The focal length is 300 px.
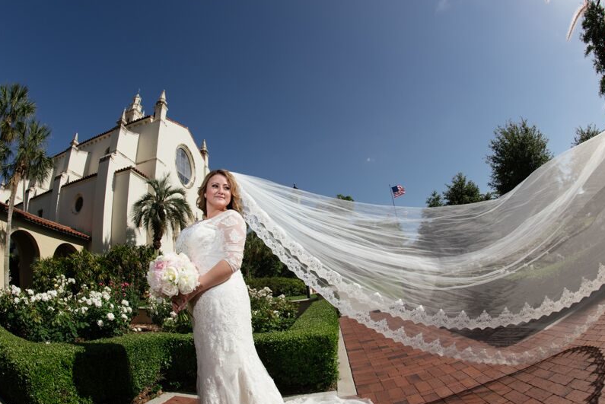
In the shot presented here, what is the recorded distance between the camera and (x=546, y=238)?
263cm

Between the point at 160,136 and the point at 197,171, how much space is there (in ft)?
18.0

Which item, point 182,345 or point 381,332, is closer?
point 381,332

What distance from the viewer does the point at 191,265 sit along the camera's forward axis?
2123 mm

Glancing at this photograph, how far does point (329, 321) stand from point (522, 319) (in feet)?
11.7

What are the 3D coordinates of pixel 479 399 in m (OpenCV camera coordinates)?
(1.90, 2.13, 3.26)

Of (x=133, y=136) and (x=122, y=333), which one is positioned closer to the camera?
(x=122, y=333)

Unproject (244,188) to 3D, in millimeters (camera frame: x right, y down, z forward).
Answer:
(-600, -142, 3059)

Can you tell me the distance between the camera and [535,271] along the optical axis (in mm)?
2668

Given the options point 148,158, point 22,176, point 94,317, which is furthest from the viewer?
point 148,158

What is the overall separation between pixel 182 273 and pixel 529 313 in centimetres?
287

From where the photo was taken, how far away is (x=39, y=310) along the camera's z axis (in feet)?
18.1

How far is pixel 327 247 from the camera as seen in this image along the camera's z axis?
2896mm

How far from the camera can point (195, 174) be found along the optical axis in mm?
30632

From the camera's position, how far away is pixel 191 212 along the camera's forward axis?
892 inches

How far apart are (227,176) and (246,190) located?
0.41 meters

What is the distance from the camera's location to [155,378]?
171 inches

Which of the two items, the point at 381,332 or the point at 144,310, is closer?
the point at 381,332

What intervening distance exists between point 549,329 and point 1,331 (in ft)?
22.6

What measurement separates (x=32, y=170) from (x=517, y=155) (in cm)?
2609

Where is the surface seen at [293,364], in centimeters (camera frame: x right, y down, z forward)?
(-14, 235, 432)

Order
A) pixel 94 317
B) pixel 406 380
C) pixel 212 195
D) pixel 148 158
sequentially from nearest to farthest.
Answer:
pixel 212 195, pixel 406 380, pixel 94 317, pixel 148 158

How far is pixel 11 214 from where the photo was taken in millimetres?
14956
